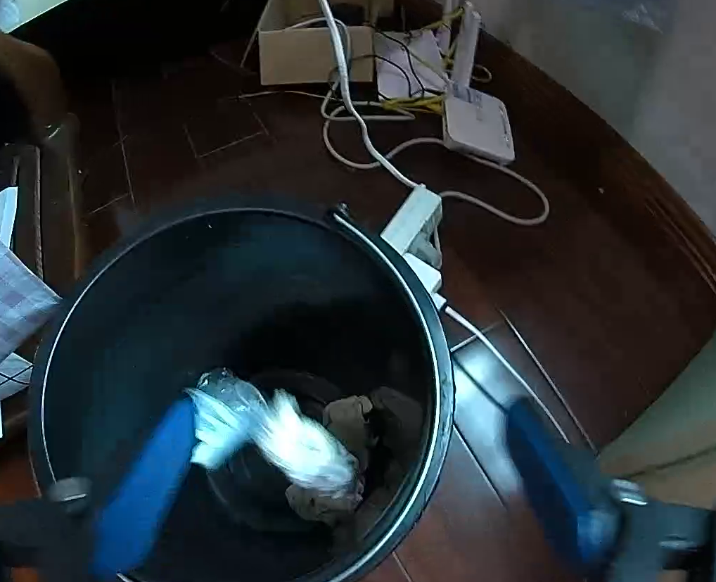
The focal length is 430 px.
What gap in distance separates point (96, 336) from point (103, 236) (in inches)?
14.64

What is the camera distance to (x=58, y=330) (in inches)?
8.51

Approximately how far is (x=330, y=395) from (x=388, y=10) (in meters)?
0.614

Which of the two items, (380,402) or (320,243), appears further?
(380,402)

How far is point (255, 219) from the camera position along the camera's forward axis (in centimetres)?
26.5

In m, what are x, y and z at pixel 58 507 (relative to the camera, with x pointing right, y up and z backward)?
(-0.062, -0.046, -0.066)

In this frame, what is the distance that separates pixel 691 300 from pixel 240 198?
2.001 feet

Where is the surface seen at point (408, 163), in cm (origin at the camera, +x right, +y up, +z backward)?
(7.3, 18.2, -59.9)

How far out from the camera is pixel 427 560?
14.19 inches

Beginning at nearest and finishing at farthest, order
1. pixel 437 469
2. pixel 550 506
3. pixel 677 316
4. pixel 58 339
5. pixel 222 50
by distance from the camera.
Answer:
1. pixel 550 506
2. pixel 437 469
3. pixel 58 339
4. pixel 677 316
5. pixel 222 50

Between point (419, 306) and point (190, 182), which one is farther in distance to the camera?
point (190, 182)

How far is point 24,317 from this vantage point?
0.783ft

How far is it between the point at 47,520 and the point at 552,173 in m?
0.690

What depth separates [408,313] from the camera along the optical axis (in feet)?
0.749

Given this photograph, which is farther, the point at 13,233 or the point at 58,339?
the point at 13,233

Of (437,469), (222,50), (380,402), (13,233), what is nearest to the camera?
(437,469)

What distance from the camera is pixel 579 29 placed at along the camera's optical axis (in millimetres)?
506

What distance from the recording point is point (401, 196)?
0.572m

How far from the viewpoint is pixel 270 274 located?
310mm

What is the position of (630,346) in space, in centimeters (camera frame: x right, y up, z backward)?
(34.6, -7.2, -46.7)

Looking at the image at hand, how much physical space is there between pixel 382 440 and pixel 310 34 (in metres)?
0.612

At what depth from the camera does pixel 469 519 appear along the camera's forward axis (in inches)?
14.98

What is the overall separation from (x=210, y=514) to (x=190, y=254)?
0.242m
